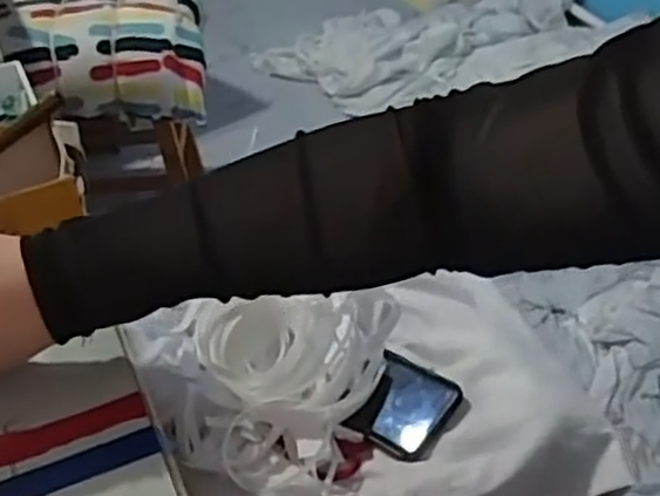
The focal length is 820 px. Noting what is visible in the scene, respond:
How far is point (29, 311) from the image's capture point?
1.196ft

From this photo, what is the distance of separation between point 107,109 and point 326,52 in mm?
1030

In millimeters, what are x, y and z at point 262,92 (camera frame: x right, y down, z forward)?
(-199, -449, 2377)

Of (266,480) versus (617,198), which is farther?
(266,480)

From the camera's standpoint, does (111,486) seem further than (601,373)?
No

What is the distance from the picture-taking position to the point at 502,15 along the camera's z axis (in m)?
2.51

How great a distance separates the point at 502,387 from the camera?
2.230 feet

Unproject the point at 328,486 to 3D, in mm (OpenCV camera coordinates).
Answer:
(-1, 188, 644)

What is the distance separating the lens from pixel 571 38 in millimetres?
2005

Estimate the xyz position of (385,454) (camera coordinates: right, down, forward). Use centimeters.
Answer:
(4.4, 16.7, 66.6)

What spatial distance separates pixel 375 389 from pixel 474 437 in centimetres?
9.2

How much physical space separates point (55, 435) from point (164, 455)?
0.06 meters

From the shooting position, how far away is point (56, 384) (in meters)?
0.40

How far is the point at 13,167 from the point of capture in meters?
0.52

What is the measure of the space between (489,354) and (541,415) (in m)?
0.07

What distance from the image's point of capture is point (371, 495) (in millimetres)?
632

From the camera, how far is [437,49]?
7.643 feet

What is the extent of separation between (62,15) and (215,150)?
699mm

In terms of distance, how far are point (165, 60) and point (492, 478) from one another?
1.12m

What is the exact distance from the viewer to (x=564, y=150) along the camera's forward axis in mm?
370

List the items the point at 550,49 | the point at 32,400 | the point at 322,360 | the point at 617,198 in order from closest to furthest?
the point at 617,198 < the point at 32,400 < the point at 322,360 < the point at 550,49

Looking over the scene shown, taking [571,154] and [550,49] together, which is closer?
[571,154]

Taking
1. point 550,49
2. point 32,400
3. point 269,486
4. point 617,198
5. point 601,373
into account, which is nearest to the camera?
point 617,198
